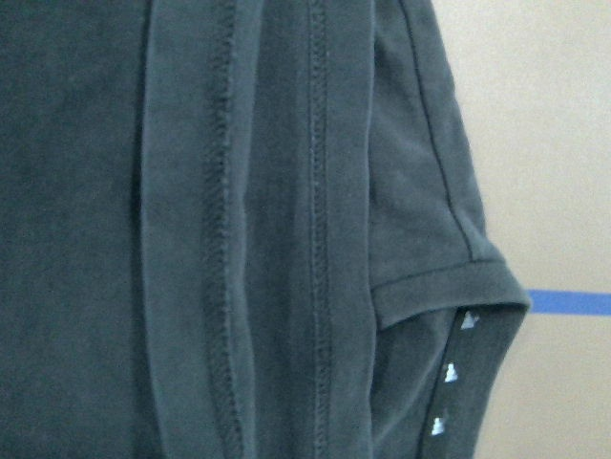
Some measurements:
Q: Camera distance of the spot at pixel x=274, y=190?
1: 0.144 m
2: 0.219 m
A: 1
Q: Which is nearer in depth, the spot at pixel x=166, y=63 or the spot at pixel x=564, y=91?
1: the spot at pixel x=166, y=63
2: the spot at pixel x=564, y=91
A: 1
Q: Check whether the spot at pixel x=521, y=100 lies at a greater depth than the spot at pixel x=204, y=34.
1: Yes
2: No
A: 1
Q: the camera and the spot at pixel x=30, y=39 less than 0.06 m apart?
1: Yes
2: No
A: 2
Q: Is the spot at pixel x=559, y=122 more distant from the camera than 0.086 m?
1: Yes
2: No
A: 1
